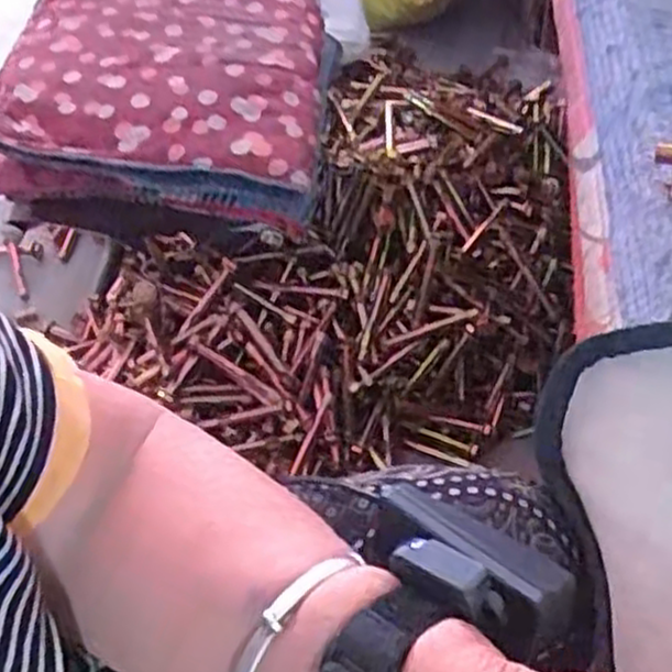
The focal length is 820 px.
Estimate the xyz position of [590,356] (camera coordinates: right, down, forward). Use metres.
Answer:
(0.112, 0.009, 0.363)

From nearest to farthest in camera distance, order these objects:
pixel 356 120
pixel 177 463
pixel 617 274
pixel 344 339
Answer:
1. pixel 177 463
2. pixel 617 274
3. pixel 344 339
4. pixel 356 120

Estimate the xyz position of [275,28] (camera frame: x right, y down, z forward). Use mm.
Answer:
(-63, -318, 842)

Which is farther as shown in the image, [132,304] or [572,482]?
[132,304]

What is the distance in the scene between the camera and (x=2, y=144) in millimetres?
760

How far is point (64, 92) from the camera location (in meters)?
0.788

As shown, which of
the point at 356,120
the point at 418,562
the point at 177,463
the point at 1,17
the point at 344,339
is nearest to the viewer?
the point at 418,562

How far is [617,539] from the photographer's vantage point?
1.073 ft

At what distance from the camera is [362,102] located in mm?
947

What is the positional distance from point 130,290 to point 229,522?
62.4 cm

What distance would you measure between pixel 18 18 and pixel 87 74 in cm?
101.7

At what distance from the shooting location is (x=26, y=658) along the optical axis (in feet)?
0.946

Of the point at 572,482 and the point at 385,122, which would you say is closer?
the point at 572,482

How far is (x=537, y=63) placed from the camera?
1.235 m

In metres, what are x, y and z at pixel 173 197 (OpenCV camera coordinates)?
(-0.153, -0.130, 0.770)

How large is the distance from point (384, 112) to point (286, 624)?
2.339 feet

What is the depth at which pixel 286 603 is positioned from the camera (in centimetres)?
28.2

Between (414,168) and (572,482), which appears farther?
(414,168)

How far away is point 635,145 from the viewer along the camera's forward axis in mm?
471

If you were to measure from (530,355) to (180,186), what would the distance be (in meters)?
0.393

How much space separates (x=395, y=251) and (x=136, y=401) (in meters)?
0.558

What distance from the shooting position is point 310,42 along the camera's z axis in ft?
2.819

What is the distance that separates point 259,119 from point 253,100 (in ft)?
0.078
